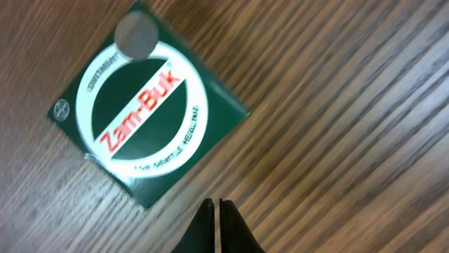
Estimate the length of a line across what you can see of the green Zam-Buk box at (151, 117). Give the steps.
True size ~ 6.0 cm
Endpoints: (92, 57), (196, 162)
Size in the image = sqrt((196 - 92)**2 + (162 - 57)**2) = 148 px
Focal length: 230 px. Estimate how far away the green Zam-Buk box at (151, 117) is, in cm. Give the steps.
Depth = focal length * true size / size in the image = 230 * 6.0 / 148 = 9.3 cm
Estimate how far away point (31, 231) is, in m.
0.142
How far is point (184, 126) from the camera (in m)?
0.091
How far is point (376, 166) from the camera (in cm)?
10.9
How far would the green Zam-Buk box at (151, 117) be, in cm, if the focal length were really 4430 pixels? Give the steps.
Depth = focal length * true size / size in the image = 4430 * 6.0 / 148 = 179.6 cm
